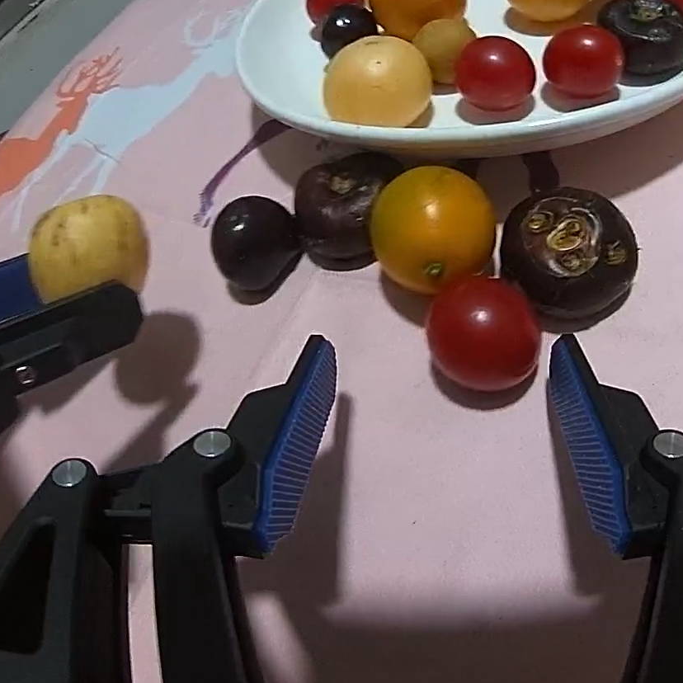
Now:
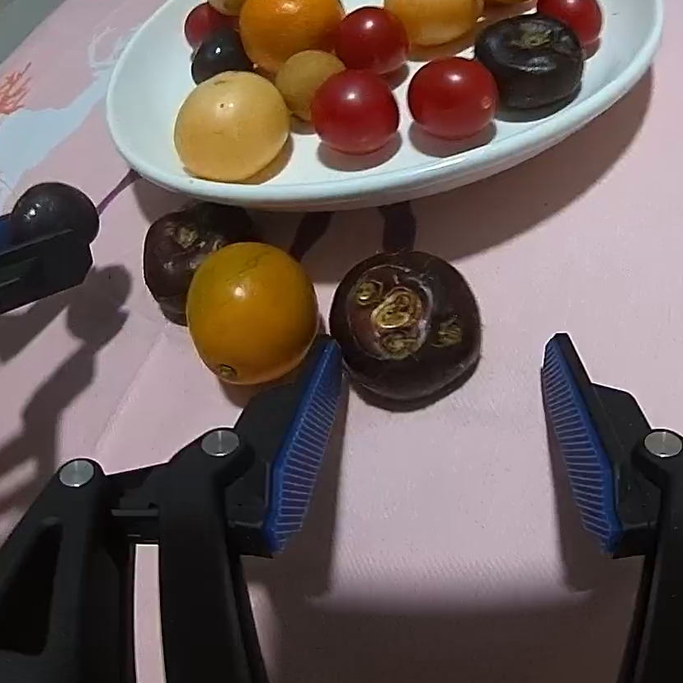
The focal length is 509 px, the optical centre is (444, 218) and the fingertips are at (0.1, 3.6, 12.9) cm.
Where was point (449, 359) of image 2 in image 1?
[617, 276]
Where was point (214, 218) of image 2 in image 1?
[370, 166]
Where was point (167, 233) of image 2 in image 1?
[321, 181]
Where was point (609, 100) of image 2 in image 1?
out of view
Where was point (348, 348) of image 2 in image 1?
[521, 275]
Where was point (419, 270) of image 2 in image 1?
[585, 201]
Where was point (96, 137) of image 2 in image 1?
[209, 109]
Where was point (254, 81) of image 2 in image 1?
[399, 43]
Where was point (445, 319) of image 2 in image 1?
[611, 242]
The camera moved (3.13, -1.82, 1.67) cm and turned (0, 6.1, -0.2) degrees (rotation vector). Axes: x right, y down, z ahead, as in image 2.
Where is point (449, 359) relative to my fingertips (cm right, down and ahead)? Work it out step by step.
In image 1: (617, 276)
Lens distortion: small
With the camera's turn undone = (617, 276) rotated by (0, -6.1, 0.2) degrees = (558, 275)
Parallax in x = 558 - 449 = 109 px
Pixels from centre = 558 - 444 = 114 px
Depth = (focal length * move right - pixels from centre * move ahead) / parallax = (509 * 3.13 - 114 * 1.67) / 109 = (1593.17 - 190.38) / 109 = 1402.79 / 109 = 12.9 cm
Right of the camera = (x - centre x) * depth / focal length = (449 - 444) * 12.9 / 509 = 0.1 cm
Down from the camera = (y - centre y) * depth / focal length = (359 - 218) * 12.9 / 509 = 3.6 cm
From the fingertips = (right, down, depth) - fingertips = (0.1, 3.6, 12.9) - (0.1, 3.6, 12.9) = (0.0, 0.0, 0.0) cm
Between the fingers? yes
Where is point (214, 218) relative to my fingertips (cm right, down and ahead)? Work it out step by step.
In image 1: (370, 166)
Lens distortion: too large to triangulate
Depth by eye ≈ 15.5 cm
Right of the camera ≈ -7.5 cm
Down from the camera ≈ 0.0 cm
From the fingertips = (right, down, depth) - fingertips = (-7.5, 0.0, 15.5) - (0.1, 3.6, 12.9) = (-7.6, -3.6, 2.6) cm
Between the fingers? no
